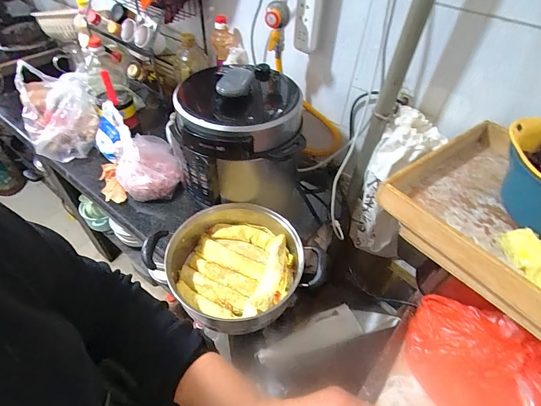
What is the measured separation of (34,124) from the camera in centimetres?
86.7

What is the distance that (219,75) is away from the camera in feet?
2.233

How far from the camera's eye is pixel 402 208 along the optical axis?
0.446 m

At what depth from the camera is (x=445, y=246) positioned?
42.2 cm

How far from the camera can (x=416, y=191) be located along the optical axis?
0.496m

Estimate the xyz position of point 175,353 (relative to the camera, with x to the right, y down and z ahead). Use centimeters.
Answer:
(-8.9, 14.1, 29.4)

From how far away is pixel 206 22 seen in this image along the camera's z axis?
0.843 m

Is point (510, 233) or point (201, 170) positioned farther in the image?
point (201, 170)

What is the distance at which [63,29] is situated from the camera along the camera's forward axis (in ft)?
3.616

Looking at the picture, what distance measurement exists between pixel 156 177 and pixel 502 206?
686mm

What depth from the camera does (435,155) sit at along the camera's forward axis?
1.682ft

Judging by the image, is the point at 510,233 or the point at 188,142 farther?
the point at 188,142

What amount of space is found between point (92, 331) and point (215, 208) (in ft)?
1.288

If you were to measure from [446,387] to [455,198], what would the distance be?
286mm

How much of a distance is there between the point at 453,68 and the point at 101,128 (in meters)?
0.879

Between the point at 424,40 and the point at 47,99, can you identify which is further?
the point at 47,99

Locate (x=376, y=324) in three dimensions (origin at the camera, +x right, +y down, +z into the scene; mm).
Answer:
(235, 268, 692)

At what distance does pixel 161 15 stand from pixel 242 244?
63.6cm

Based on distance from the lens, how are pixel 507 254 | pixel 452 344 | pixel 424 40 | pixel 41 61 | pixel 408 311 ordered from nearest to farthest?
pixel 507 254
pixel 452 344
pixel 424 40
pixel 408 311
pixel 41 61

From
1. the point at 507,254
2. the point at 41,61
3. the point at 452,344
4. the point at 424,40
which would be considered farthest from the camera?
the point at 41,61

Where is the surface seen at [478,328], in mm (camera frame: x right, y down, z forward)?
(308, 186, 463)

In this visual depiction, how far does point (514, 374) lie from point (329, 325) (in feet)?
1.103

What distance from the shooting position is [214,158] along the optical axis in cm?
57.0
